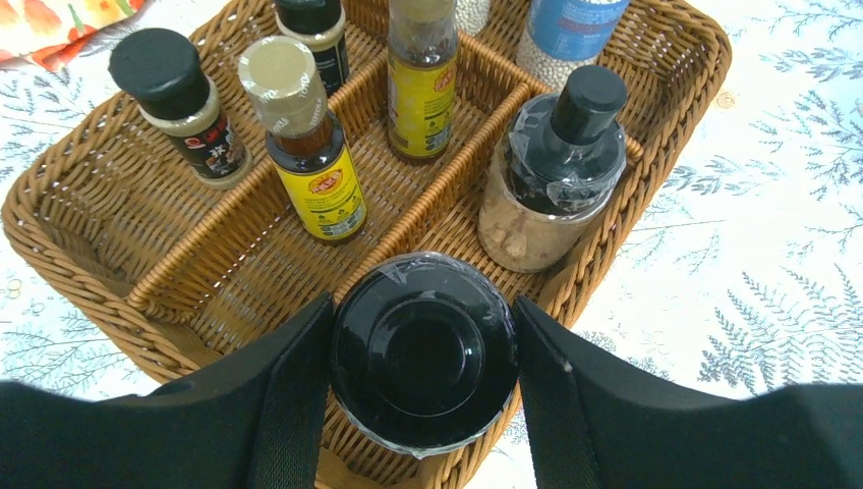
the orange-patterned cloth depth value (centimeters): 32
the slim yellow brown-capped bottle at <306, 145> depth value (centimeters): 19
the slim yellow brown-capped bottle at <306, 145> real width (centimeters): 3
